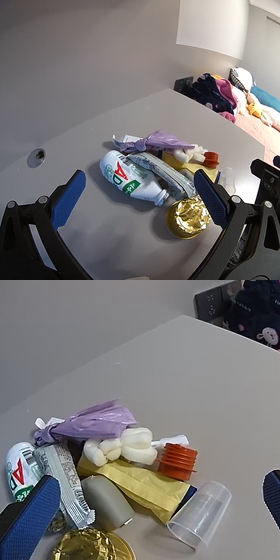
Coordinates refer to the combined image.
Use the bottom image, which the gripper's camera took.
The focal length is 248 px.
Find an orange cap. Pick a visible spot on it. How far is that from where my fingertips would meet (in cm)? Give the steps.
Where the fingertips would meet: pixel (164, 474), depth ≈ 12.9 cm
Orange cap: pixel (177, 459), depth ≈ 24.1 cm
Forward = object depth - fingertip depth = 24.1 - 12.9 = 11.2 cm
Right of the fingertips ≈ 1.3 cm
Down from the fingertips ≈ 1.6 cm
Distance = √(forward² + right² + down²) = √(11.2² + 1.3² + 1.6²) = 11.4 cm
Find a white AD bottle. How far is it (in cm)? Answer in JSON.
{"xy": [22, 471], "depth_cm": 26.6}
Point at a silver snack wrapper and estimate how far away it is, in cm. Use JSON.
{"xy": [66, 481], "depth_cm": 22.5}
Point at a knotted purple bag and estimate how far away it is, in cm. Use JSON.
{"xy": [89, 423], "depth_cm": 27.7}
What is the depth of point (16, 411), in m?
0.42
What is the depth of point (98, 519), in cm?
22.2
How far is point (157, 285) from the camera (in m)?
0.49
